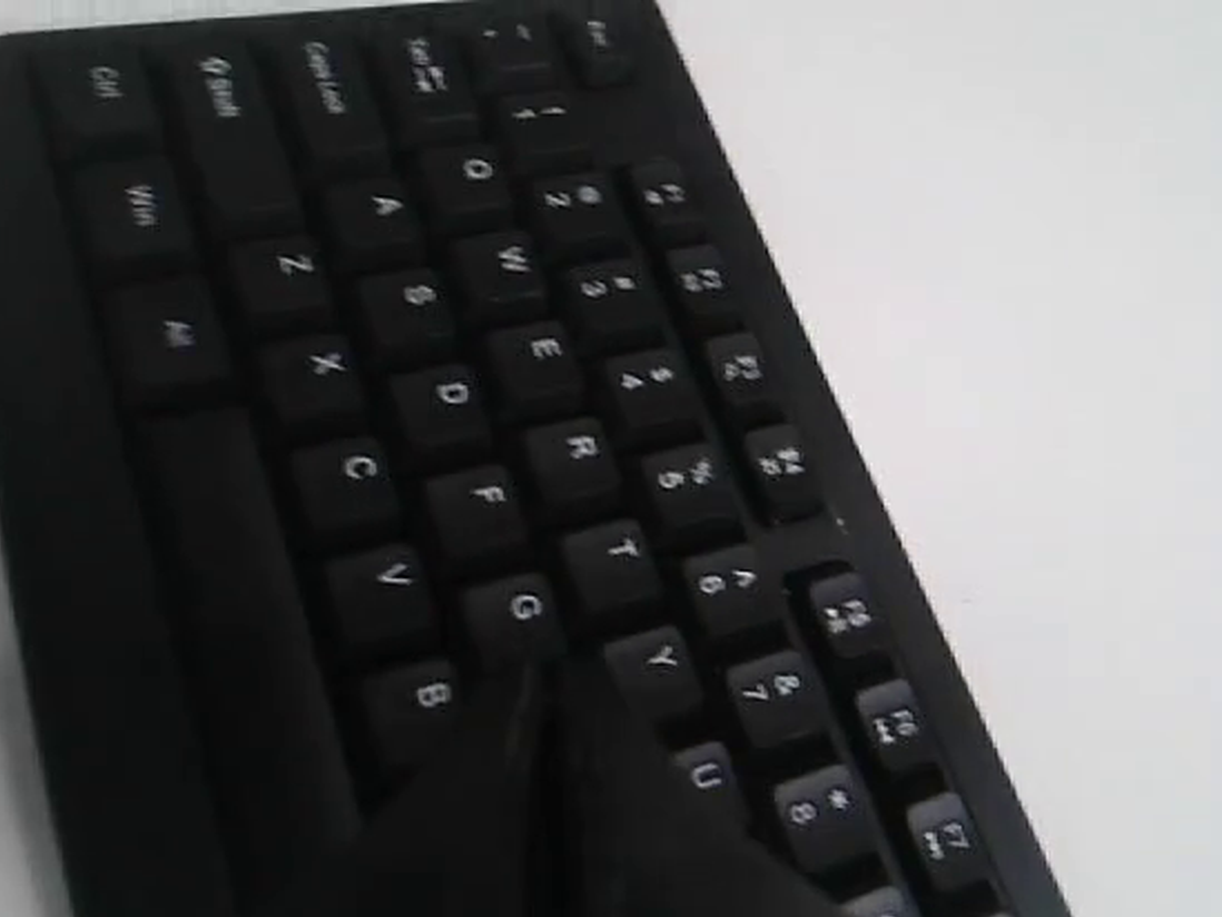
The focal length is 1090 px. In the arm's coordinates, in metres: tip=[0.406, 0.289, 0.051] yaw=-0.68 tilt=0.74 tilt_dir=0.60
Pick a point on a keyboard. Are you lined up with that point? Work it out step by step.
Keyboard: at (397, 377)
Where the gripper would land, going straight down: (428, 827)
Offset right in the picture ≈ -0.013 m
Offset up in the picture ≈ 0.072 m
Picture right, in the arm's axes = (cos(yaw), sin(yaw)) = (cos(-0.68), sin(-0.68)) = (0.778, -0.629)
Picture up, in the arm's axes = (-sin(yaw), cos(yaw)) = (0.629, 0.778)
Move = offset right × picture right + offset up × picture up = -0.013 × (0.778, -0.629) + 0.072 × (0.629, 0.778) = (0.035, 0.064) m
Target = tip + move = (0.406, 0.289) + (0.035, 0.064) = (0.441, 0.353) m
Distance to move = √(0.035² + 0.064²) = 0.073 m
Lined up (within 0.02 m)? 0.073 ≥ 0.02, so no
